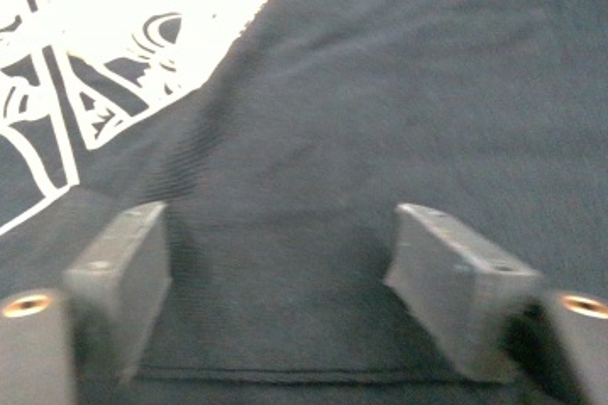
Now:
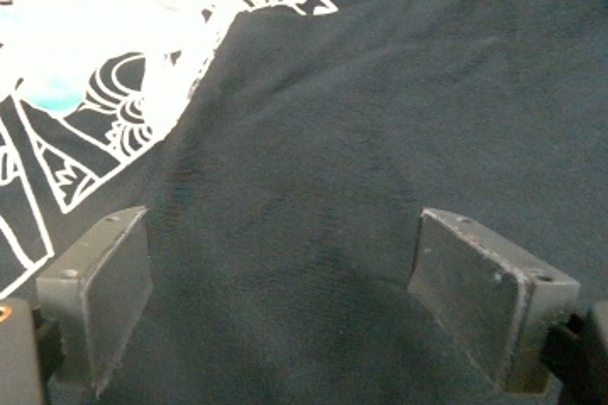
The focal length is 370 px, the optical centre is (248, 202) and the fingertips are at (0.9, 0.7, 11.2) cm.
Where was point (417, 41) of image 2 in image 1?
[461, 10]
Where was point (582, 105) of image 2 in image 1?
out of view
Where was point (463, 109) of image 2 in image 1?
[502, 76]
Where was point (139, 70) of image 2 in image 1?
[176, 27]
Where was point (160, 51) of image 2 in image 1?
[199, 12]
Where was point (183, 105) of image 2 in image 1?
[217, 59]
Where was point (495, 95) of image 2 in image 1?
[538, 65]
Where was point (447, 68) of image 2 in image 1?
[491, 38]
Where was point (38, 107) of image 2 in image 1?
[75, 55]
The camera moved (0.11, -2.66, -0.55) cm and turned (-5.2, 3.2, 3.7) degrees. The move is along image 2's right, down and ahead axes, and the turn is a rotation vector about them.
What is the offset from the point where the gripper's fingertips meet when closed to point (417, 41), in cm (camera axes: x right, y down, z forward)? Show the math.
Same point in image 1: (461, 10)
Lens distortion: small
Without the rotation = (461, 10) rotated by (5.2, -3.2, -3.7) degrees = (431, -42)
Parallax in y = -42 - 41 = -83 px
Pixels from centre = -42 - 202 = -244 px
Depth = (focal length * move down - pixels from centre * move ahead) / parallax = (370 * (-2.66) - (-244) * (-0.55)) / (-83) = (-984.2 - 134.2) / (-83) = -1118.4 / (-83) = 13.5 cm
Right of the camera = (x - centre x) * depth / focal length = (417 - 248) * 13.5 / 370 = 6.2 cm
Down from the camera = (y - centre y) * depth / focal length = (41 - 202) * 13.5 / 370 = -5.9 cm
Offset = (right, down, depth) - fingertips = (6.2, -5.9, 13.5) - (0.9, 0.7, 11.2) = (5.3, -6.6, 2.3) cm
Between the fingers? no
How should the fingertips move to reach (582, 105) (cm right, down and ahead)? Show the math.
Same point in image 1: out of view, so can't triangulate
Depth: about 13.3 cm
Right of the camera: about 12.2 cm
Down from the camera: about -3.5 cm
Offset = (right, down, depth) - fingertips = (12.2, -3.5, 13.3) - (0.9, 0.7, 11.2) = (11.3, -4.2, 2.1) cm
Between the fingers? no
